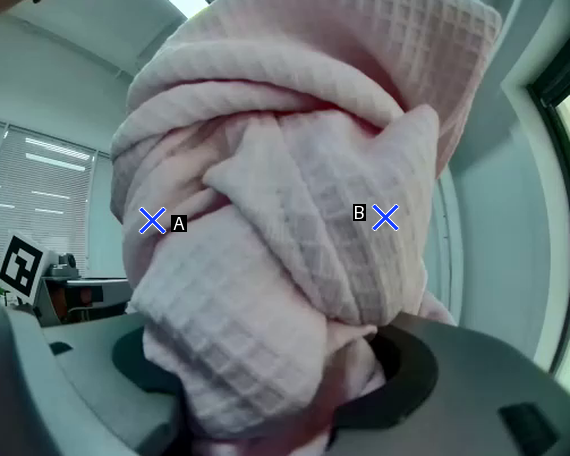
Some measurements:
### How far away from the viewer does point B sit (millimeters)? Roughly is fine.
48

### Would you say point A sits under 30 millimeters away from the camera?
No.

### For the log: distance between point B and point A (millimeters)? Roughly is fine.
82

